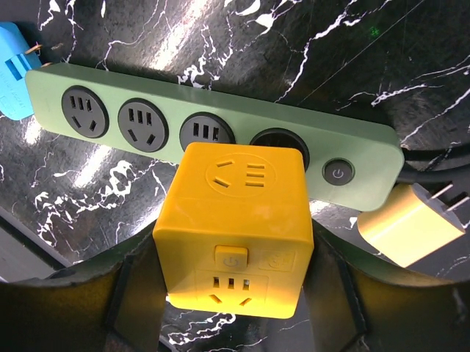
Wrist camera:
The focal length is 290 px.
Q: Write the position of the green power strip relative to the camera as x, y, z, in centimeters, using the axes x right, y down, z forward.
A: (-1.5, -2.6, 17.3)
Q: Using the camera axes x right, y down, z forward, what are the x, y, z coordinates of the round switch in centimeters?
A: (5.7, -0.3, 16.3)
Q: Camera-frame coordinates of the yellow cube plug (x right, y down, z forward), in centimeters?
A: (0.1, 1.7, 10.2)
